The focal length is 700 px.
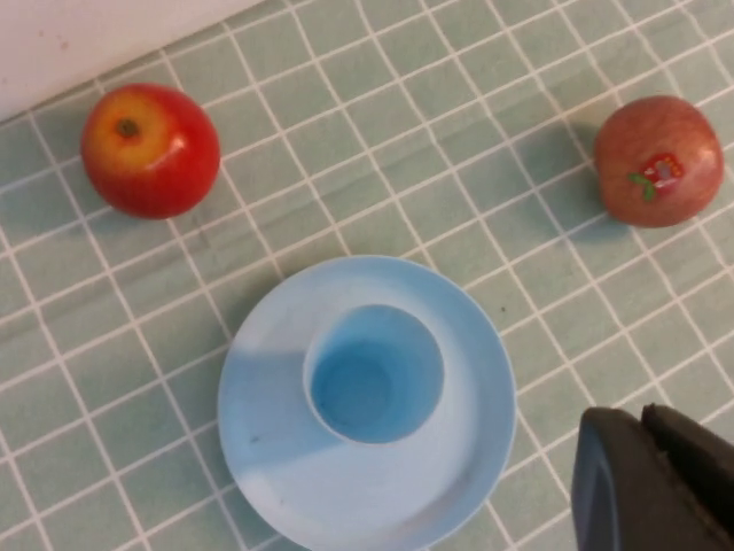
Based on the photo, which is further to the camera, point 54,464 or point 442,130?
point 442,130

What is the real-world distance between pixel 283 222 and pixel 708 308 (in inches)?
12.33

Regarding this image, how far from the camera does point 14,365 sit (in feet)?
1.46

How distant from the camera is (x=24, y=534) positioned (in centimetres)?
41.8

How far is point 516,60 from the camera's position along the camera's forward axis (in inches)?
21.68

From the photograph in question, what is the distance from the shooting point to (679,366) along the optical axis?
497mm

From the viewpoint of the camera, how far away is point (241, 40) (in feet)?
1.72

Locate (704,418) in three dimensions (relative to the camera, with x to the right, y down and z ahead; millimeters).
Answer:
(232, 94, 489)

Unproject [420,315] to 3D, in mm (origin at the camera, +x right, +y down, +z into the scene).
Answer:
(35, 22, 479)

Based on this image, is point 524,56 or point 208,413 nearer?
point 208,413

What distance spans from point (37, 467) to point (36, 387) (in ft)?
0.16

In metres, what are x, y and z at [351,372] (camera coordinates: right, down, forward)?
(-0.012, 0.059, 0.453)

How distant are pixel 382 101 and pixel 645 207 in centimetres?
20.3

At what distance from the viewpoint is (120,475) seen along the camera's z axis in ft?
1.42

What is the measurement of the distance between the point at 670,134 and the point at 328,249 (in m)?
0.24

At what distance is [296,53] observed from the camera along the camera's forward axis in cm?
52.8

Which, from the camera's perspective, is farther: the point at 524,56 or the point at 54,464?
the point at 524,56

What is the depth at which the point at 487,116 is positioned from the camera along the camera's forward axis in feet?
1.75

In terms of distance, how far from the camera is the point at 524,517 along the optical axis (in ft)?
1.49

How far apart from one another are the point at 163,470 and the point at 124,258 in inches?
5.58

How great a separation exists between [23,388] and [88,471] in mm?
67
